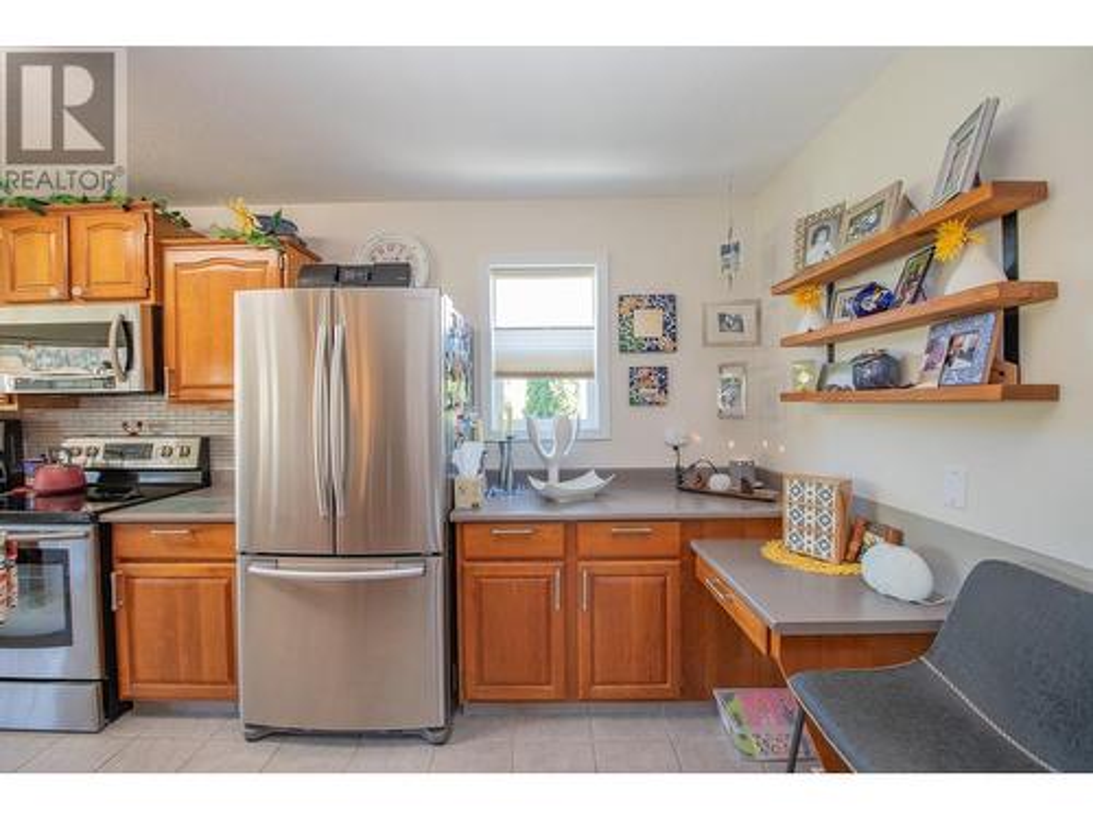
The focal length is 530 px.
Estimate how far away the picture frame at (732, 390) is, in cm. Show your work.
Edge pixels: (732, 362), (731, 418)
True size ≈ 29.4 cm
Size in the image = √((732 - 731)² + (418 - 362)²) = 56 px
Depth = focal length × true size / size in the image = 530 × 29.4 / 56 = 278.2 cm
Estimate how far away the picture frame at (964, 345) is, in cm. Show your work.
Edge pixels: (924, 348), (997, 348)
True size ≈ 18.7 cm
Size in the image = 997 - 924 = 73 px
Depth = focal length × true size / size in the image = 530 × 18.7 / 73 = 135.8 cm
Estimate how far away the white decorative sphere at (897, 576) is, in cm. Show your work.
Edge pixels: (860, 574), (933, 574)
True size ≈ 20.9 cm
Size in the image = 933 - 860 = 73 px
Depth = focal length × true size / size in the image = 530 × 20.9 / 73 = 151.7 cm
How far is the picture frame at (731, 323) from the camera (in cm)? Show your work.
Edge pixels: (702, 323), (760, 323)
True size ≈ 31.0 cm
Size in the image = 760 - 702 = 58 px
Depth = focal length × true size / size in the image = 530 × 31.0 / 58 = 283.3 cm
